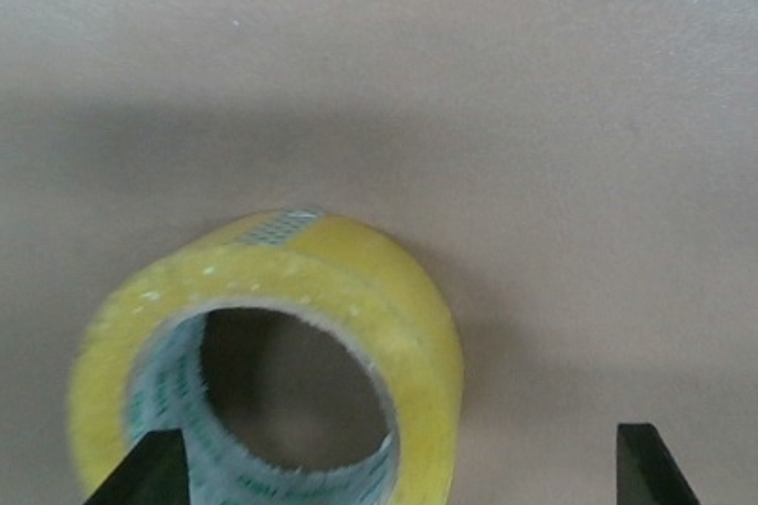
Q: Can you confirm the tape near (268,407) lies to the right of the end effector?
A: No
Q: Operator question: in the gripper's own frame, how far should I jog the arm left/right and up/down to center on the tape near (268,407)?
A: 49 millimeters to the left and 27 millimeters down
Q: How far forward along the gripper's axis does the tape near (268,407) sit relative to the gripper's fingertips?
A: 76 millimeters
